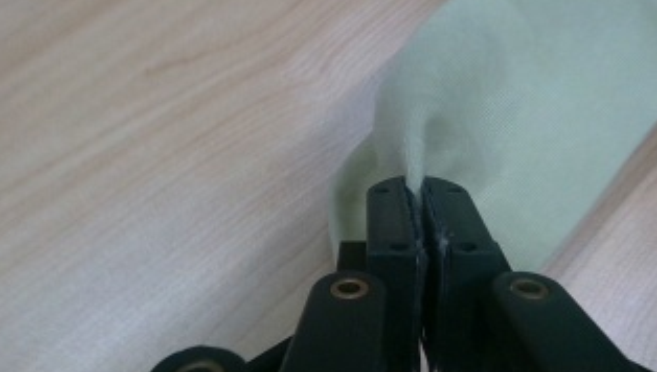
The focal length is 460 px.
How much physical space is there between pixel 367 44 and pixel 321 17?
0.081ft

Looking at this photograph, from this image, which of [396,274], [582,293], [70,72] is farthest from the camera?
[70,72]

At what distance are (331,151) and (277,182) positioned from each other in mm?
24

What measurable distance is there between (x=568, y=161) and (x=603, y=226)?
29 mm

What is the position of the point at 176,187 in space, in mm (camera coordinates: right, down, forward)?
(-56, 1, 176)

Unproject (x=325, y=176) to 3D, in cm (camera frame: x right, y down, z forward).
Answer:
(-0.1, -0.3, 17.5)

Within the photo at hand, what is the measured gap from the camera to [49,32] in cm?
20.5

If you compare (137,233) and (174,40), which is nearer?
(137,233)

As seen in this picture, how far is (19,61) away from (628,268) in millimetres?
254

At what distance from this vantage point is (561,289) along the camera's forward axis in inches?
2.75

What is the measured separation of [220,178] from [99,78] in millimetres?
69

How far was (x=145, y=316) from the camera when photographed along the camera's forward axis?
158 millimetres

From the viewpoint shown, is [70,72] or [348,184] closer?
[348,184]

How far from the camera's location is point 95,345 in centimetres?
15.5

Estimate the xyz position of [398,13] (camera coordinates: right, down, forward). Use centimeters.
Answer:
(3.2, -7.7, 20.4)

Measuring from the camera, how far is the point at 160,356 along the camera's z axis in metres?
0.153

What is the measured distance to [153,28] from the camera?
0.669ft

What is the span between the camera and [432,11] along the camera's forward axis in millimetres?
204

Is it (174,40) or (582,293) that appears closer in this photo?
(582,293)

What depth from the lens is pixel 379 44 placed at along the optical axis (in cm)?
19.8

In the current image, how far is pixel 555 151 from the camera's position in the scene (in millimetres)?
162

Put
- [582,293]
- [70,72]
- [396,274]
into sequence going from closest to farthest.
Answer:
[396,274] < [582,293] < [70,72]

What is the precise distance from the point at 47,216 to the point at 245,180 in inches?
2.82
